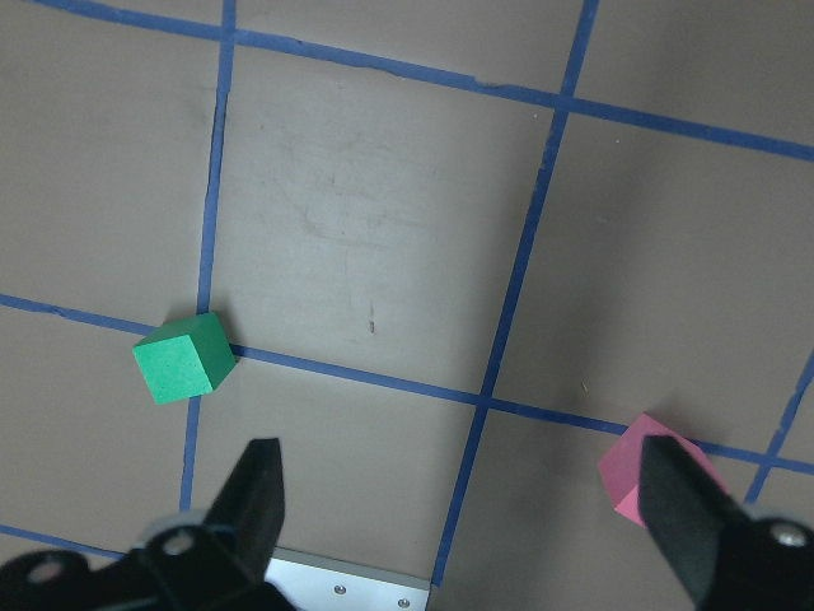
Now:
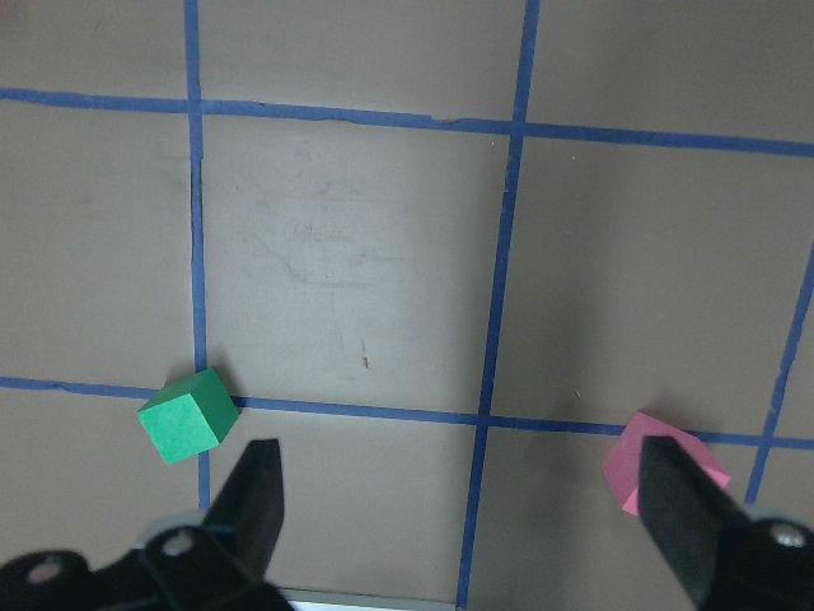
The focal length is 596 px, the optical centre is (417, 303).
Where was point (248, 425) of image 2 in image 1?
[244, 377]
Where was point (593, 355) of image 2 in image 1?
[606, 350]
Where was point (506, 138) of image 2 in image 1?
[550, 111]
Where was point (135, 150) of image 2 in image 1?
[160, 74]
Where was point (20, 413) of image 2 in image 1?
[12, 332]
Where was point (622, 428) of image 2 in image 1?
[625, 428]
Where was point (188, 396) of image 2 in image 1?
[187, 338]
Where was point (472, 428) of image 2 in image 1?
[472, 408]
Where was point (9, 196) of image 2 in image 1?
[23, 106]
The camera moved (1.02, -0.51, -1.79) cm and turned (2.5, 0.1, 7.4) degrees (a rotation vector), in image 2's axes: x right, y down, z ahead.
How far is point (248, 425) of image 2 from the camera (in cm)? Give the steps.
Match in image 1: (244, 377)
Lens distortion: small
Without the rotation = (244, 377) rotated by (-2.5, -0.1, -7.4) degrees = (254, 426)
Parallax in x = 254 - 248 = 6 px, too small to triangulate
Depth by eye ≈ 51.4 cm
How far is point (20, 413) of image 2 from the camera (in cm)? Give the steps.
Match in image 1: (12, 332)
Lens distortion: small
Without the rotation = (12, 332) rotated by (-2.5, -0.1, -7.4) degrees = (17, 411)
Parallax in x = 17 - 20 = -3 px, too small to triangulate
Depth by eye ≈ 51.7 cm
